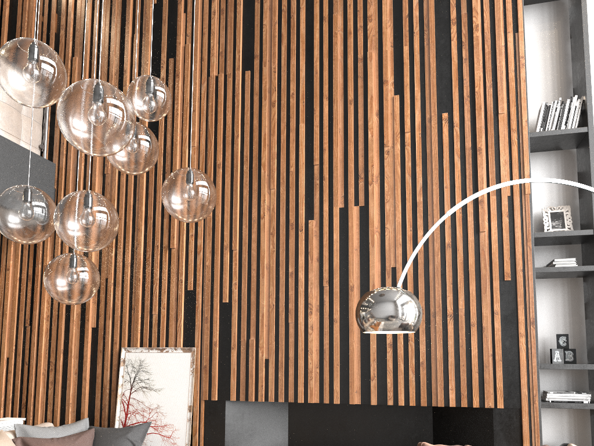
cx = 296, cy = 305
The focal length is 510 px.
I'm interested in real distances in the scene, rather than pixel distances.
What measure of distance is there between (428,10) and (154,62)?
2530 millimetres

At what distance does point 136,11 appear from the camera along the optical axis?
16.2ft

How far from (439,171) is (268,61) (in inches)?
72.5

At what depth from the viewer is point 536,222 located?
169 inches

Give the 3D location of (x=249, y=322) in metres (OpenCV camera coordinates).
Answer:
(-0.40, 0.14, 4.34)

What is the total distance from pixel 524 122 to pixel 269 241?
2.21 metres

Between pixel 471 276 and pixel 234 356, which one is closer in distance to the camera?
pixel 471 276

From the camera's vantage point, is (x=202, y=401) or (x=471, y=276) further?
(x=202, y=401)

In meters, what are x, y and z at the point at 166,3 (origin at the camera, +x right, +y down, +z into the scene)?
(-1.25, -2.89, 4.85)

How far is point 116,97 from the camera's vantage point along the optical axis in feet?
5.17

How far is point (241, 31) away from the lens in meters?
4.61

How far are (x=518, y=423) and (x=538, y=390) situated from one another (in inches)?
12.5

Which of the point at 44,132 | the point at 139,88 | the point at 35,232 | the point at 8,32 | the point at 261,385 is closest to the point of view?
the point at 139,88

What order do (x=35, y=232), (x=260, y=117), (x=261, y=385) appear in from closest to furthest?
(x=35, y=232) < (x=261, y=385) < (x=260, y=117)

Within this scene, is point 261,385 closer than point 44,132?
Yes

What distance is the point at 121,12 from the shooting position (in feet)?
16.4

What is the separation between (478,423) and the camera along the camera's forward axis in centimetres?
391

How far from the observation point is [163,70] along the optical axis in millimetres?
4784

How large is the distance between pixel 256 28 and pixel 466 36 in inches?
72.0

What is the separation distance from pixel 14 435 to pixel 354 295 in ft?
9.33

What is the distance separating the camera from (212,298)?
4.45m

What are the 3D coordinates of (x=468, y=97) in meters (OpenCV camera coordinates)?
(1.37, -1.66, 4.05)

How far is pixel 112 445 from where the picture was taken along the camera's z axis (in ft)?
13.0
